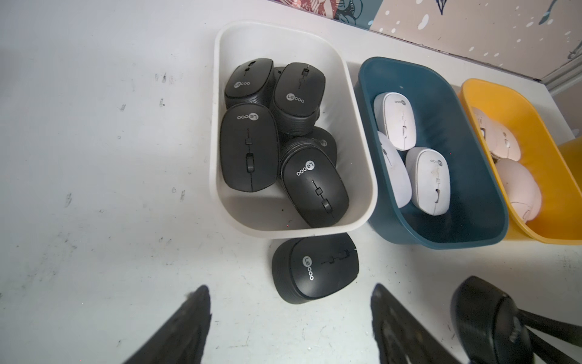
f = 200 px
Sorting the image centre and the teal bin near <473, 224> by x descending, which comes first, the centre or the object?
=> the object
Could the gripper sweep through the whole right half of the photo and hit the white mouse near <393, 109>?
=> yes
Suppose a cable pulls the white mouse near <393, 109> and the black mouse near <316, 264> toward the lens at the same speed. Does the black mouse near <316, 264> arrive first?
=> yes
